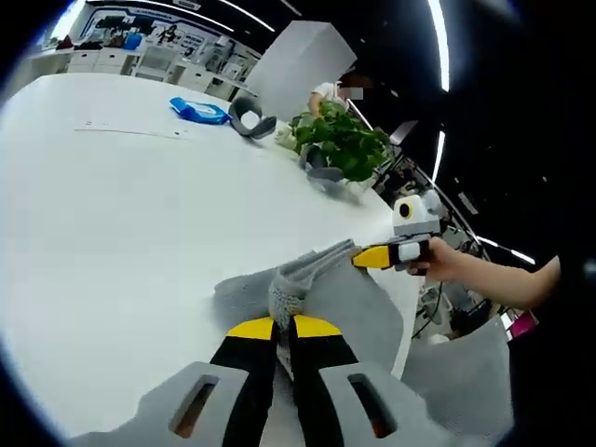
Q: From the camera's point of view, how much farther is the point at (448, 137) than the blue packet near (199, 112) (mm)? Return JSON.
A: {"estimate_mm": 2432}
Q: depth of the leafy green plant near (341, 140)
Answer in mm. Return JSON.
A: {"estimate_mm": 595}
Q: Please compute the straight-line distance between the blue packet near (199, 112) and the leafy green plant near (341, 140). Answer in mm. Return JSON.
A: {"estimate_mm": 446}
Q: I'm trying to figure out if the point at (199, 333) or the point at (246, 89) is closer to the camera. Which? Return JSON.
A: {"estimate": "point at (199, 333)"}
Q: Depth reading at the point at (278, 252) (mm)? Return JSON.
A: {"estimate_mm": 261}
Q: I'd like to know the distance between the point at (278, 252) and the point at (246, 89). Answer in mm. Return JSON.
A: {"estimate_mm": 3139}
Q: depth check: the point at (373, 155) vs the point at (298, 82), which is farther
Return JSON.
A: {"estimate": "point at (298, 82)"}
Q: How far back from the lens is the point at (408, 166) (mm)? Return JSON.
A: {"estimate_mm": 4619}
